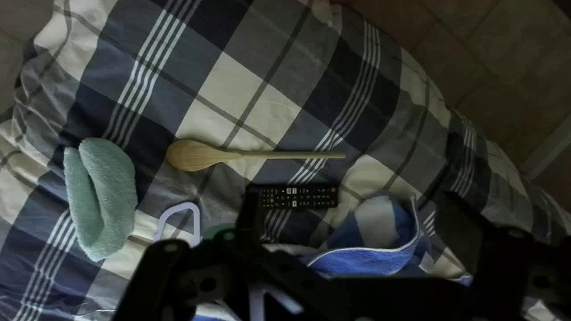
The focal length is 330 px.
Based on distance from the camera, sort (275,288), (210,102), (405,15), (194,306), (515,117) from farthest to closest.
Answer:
(515,117) → (405,15) → (210,102) → (194,306) → (275,288)

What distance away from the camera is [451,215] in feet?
0.472

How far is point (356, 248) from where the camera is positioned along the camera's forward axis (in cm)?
55.8

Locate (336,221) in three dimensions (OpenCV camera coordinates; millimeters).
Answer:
(93, 112, 617)

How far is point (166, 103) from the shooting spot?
503mm

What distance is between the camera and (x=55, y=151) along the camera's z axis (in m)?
0.521

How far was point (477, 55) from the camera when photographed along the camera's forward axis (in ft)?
4.157

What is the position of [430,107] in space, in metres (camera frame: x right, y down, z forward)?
(0.288, -0.111, 0.656)

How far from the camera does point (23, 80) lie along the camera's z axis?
523 millimetres

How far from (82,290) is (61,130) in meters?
0.299

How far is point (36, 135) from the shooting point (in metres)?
0.524

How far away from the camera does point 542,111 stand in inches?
54.26

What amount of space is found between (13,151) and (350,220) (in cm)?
58.8

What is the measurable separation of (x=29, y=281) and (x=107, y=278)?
0.443 feet

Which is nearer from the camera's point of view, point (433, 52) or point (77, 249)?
point (77, 249)

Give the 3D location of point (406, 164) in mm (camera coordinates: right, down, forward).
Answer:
(222, 5, 610)

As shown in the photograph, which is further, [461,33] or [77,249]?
[461,33]

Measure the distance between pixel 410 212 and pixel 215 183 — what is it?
35.9 centimetres

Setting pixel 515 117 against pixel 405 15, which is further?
pixel 515 117

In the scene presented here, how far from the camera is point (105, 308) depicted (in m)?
0.633

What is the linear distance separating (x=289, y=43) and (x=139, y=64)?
228 millimetres

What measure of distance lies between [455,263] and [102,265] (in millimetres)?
696

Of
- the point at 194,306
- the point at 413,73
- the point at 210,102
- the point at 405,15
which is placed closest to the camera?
the point at 194,306
